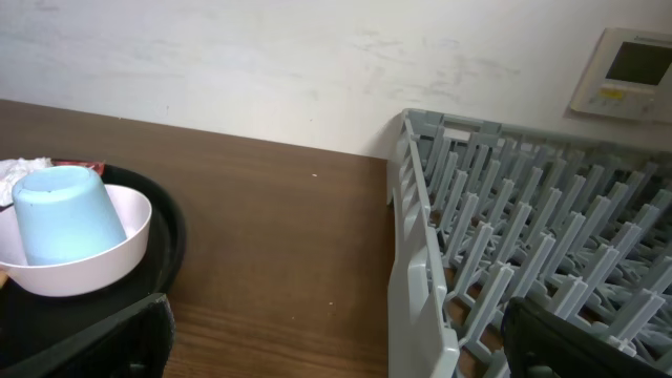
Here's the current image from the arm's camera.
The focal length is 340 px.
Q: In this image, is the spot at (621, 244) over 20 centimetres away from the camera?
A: yes
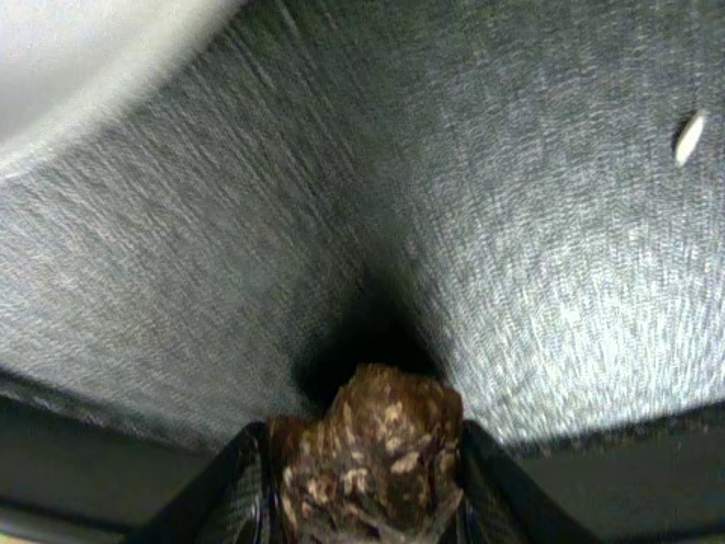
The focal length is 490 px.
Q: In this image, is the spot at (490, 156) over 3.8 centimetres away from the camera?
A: yes
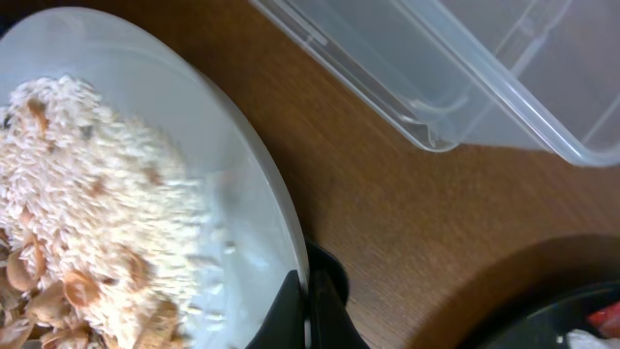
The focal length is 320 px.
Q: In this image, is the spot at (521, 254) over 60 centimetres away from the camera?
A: no
